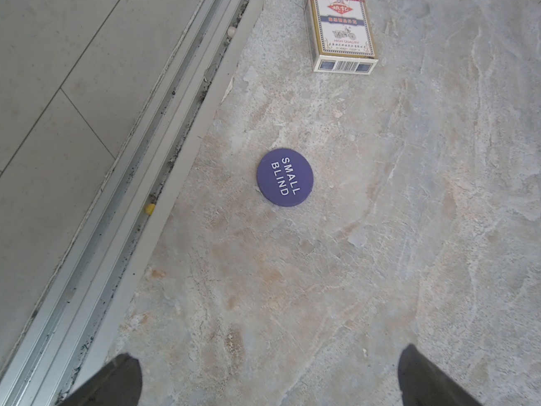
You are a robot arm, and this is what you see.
estimated depth of the card box near (341, 26) (cm): 26.7
depth reading for pixel (147, 121) (cm): 26.7
less depth (pixel (394, 251) vs pixel (154, 42)): pixel (394, 251)
pixel (424, 130) depth value (cm): 26.8
camera proximity the purple disc near (284, 177) vs pixel (231, 325): pixel (231, 325)
Euclidean the purple disc near (284, 177)–the card box near (341, 26) (cm): 15.6
depth reading for pixel (79, 235) (cm): 23.4
depth of pixel (119, 14) (cm): 20.7
